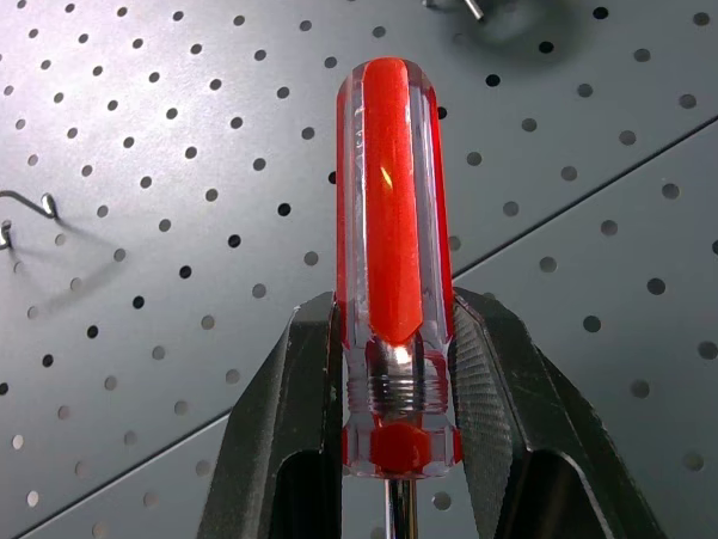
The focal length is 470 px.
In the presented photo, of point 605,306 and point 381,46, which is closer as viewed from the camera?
point 605,306

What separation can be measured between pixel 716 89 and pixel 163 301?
0.746ft

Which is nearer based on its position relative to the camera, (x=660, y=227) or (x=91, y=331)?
(x=660, y=227)

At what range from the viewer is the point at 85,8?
24.1 centimetres

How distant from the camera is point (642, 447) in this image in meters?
0.15

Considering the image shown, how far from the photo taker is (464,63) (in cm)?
19.2

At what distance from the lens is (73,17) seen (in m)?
0.24

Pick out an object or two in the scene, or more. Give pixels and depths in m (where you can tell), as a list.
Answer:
- wire hook (49, 206)
- red screwdriver (392, 246): 0.094 m

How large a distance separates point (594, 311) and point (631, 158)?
5.9cm

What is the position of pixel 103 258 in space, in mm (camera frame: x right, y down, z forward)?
(-115, -5, 207)

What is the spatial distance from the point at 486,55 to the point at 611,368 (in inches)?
5.07

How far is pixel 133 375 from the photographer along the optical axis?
193mm

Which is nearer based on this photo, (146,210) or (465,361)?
(465,361)

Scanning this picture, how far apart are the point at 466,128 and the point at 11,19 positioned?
0.847 ft

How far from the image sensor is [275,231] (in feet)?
0.63

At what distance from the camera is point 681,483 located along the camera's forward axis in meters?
0.15

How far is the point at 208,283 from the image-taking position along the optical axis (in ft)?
0.64

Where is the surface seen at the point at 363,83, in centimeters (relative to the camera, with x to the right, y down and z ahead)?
(0.1, -4.3, 10.7)
